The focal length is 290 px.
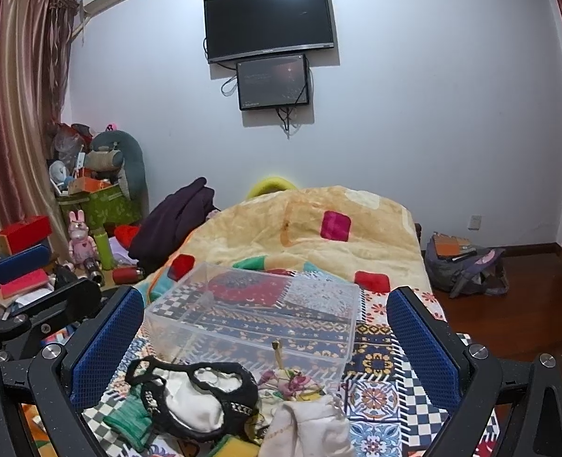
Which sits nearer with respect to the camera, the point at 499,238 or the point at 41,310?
the point at 41,310

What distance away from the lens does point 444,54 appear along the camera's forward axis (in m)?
1.234

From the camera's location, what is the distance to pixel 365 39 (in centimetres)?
130.3

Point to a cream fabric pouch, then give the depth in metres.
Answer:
(300,447), 0.185 metres

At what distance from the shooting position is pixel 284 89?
142.9 cm

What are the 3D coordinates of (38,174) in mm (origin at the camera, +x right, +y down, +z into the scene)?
(-1624, -335, 1410)

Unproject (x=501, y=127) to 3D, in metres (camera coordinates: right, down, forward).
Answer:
(1.365, -0.581, 1.306)

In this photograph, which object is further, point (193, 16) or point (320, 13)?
point (193, 16)

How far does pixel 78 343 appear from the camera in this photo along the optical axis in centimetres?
6.8

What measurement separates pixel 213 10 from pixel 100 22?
3.473 ft

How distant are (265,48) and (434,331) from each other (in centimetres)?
162.8

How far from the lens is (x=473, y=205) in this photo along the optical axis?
1522mm

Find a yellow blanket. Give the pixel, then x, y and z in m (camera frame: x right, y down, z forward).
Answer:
(305, 223), at (0.073, -0.016, 0.855)

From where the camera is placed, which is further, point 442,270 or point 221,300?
point 442,270

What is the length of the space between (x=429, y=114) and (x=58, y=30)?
8.970 feet

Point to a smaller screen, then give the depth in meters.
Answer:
(272, 82), 1.426 meters

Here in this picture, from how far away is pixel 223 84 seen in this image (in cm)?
154.6

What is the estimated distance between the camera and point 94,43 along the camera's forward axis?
60.66 inches

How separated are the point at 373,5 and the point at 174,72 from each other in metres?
1.295

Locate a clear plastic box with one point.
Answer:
(258,321)

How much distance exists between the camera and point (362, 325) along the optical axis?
16.94 inches

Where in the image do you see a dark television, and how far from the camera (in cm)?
[270,19], 128.3 cm

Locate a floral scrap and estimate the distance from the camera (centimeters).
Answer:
(289, 382), 26.3 centimeters
